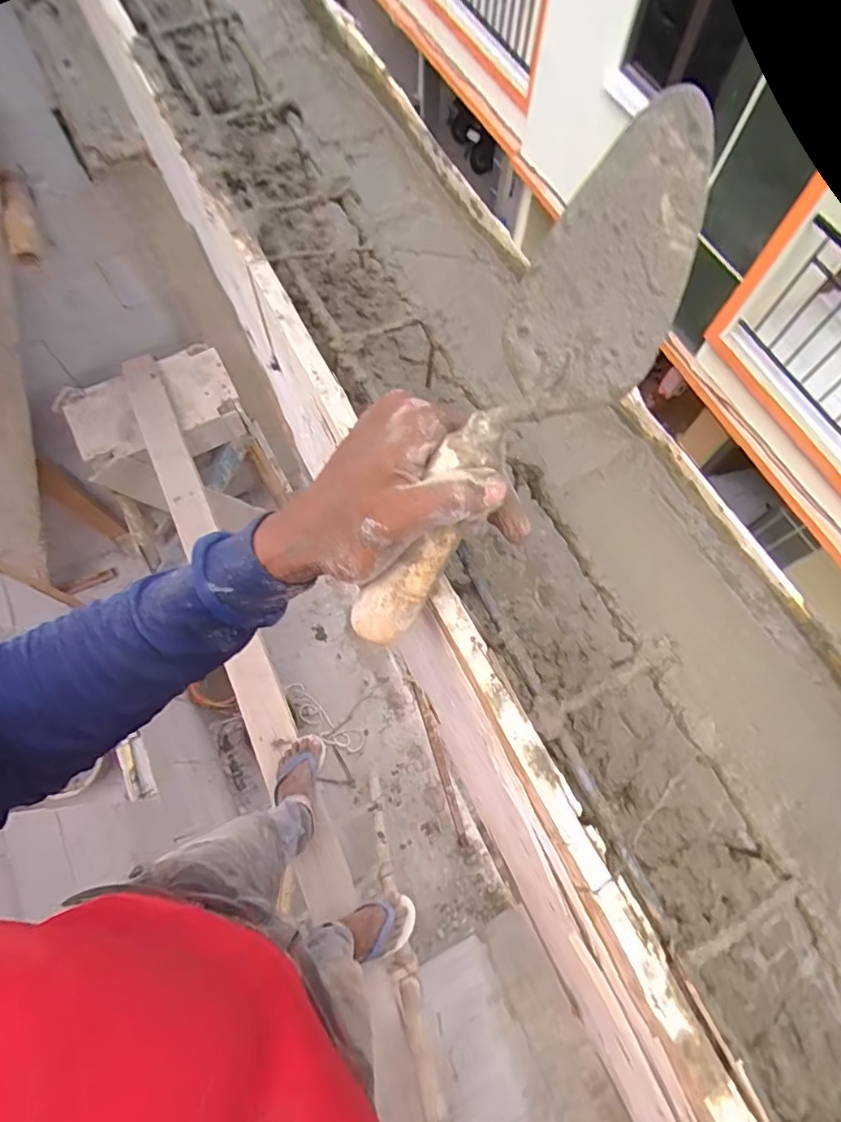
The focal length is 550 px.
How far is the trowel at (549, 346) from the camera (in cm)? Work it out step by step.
Edge pixels: (680, 84), (386, 644)
Physical size ≈ 30.7 cm
Size in pixels = √((680 - 386)² + (644 - 84)²) = 632 px
Distance = focal length · physical size / size in pixels = 550 · 30.7 / 632 = 26.7 cm
